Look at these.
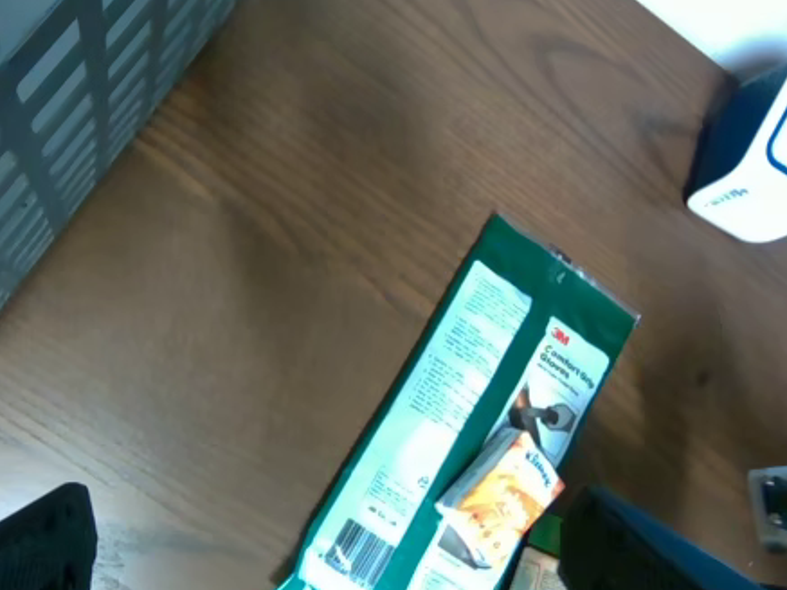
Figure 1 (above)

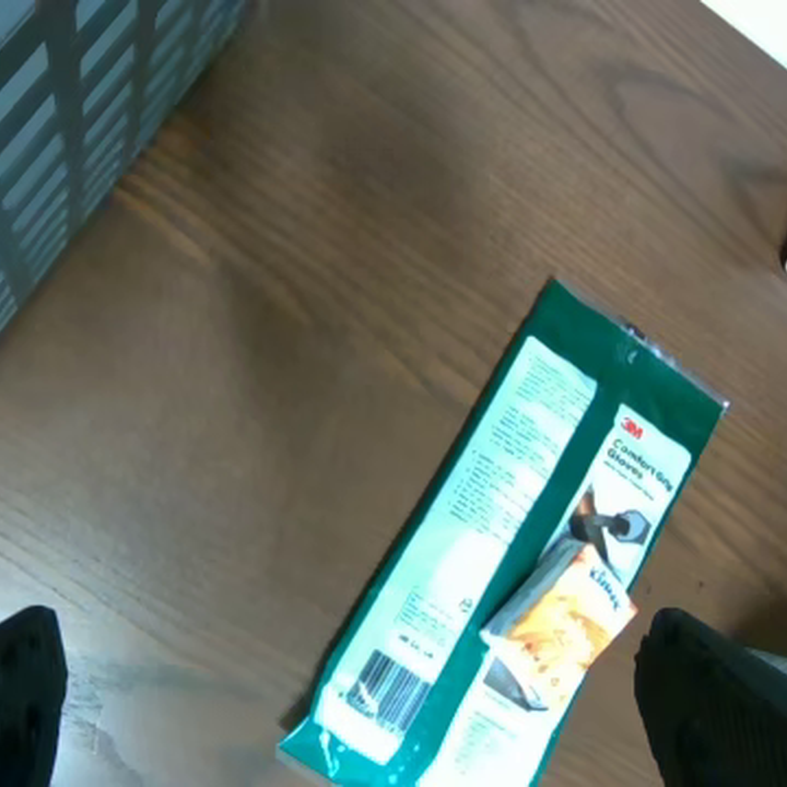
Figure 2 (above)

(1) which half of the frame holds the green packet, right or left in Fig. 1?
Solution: right
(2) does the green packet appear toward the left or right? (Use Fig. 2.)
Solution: right
